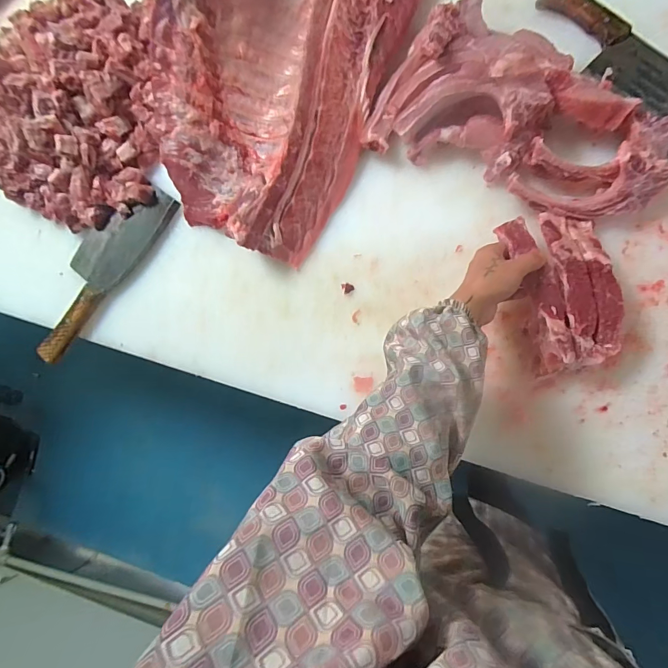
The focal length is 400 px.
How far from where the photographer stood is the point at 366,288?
25.04 inches

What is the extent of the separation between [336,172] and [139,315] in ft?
1.364

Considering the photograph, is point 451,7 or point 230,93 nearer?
point 451,7

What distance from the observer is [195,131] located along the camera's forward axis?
2.118 feet

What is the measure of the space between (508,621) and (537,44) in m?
0.714

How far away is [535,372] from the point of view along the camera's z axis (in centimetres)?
54.2

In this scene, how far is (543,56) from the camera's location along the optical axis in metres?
0.557

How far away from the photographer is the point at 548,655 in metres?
0.265

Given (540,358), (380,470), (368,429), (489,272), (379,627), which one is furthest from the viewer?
(540,358)

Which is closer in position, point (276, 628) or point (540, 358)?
point (276, 628)

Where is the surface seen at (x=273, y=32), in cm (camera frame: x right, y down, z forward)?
(-9.4, -48.8, 67.0)

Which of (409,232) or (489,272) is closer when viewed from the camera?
(489,272)

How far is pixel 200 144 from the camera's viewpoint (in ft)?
2.134

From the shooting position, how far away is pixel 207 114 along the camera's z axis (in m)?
0.649

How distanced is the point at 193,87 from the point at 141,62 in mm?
149

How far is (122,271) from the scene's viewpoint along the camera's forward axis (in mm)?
733

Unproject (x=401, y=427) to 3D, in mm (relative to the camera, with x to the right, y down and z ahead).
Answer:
(61, 83, 350)

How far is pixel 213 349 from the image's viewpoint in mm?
694

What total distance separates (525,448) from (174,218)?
0.676 m

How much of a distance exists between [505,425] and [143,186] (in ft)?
2.296

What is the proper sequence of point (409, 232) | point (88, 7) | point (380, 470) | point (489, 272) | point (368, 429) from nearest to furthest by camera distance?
point (380, 470)
point (368, 429)
point (489, 272)
point (409, 232)
point (88, 7)

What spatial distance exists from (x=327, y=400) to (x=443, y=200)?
14.24 inches

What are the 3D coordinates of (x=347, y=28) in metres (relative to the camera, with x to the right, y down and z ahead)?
(0.023, -0.453, 0.604)
